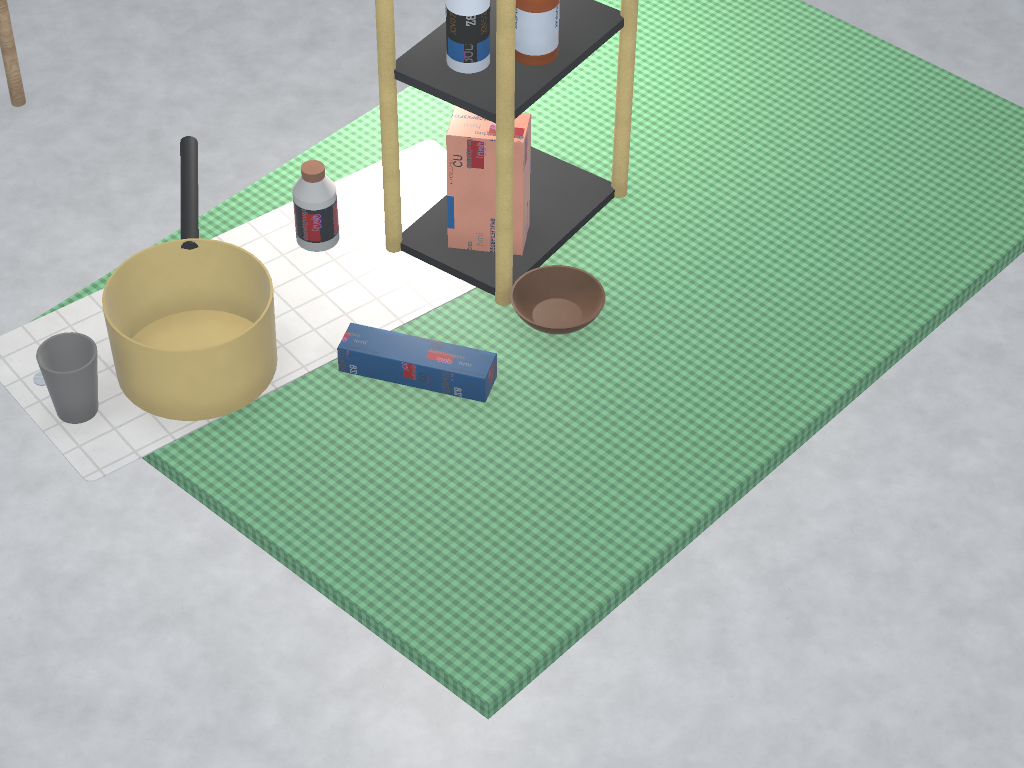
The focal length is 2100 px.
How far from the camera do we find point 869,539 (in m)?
3.228

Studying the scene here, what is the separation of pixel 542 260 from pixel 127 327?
53.0 centimetres

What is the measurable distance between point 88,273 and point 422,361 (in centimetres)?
132.2

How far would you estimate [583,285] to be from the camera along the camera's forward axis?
263.5cm

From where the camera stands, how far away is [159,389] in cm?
245.3

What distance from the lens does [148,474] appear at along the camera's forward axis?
331.3 centimetres

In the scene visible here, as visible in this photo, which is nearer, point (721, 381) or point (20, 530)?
point (721, 381)

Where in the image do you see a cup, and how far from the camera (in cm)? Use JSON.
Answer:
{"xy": [70, 375], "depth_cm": 241.2}

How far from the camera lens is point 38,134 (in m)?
3.935

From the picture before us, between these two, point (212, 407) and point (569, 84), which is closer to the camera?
point (212, 407)

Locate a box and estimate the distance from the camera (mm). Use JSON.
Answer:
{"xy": [417, 362], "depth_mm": 2503}

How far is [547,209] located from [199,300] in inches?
18.63

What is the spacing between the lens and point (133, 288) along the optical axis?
8.351 feet

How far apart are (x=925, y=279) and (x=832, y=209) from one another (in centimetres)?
17.3

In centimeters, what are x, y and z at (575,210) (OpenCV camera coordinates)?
(8.3, -22.7, 275.0)

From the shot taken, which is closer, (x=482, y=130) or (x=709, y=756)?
(x=482, y=130)

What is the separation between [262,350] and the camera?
2477 millimetres

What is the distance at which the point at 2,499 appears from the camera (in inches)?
128.83

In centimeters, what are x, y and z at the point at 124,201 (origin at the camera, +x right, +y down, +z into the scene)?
(-69.9, -32.9, 379.6)
